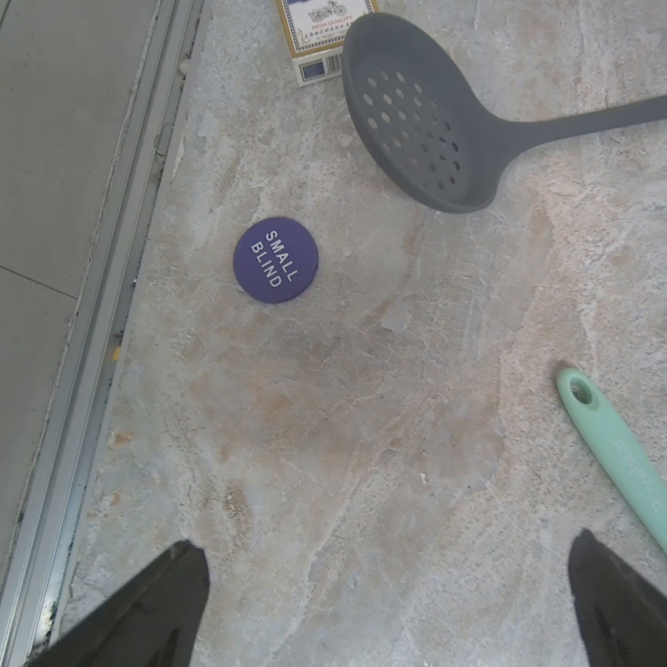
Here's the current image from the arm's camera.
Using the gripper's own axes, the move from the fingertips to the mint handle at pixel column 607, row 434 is 10.2 cm to the right, 3.6 cm down and 8.3 cm forward.
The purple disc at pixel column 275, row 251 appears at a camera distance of 21.8 cm.
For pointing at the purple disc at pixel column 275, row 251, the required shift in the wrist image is up.
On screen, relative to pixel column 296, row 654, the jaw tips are higher.
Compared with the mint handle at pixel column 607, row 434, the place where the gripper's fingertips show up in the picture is lower.
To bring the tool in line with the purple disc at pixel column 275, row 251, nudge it left.
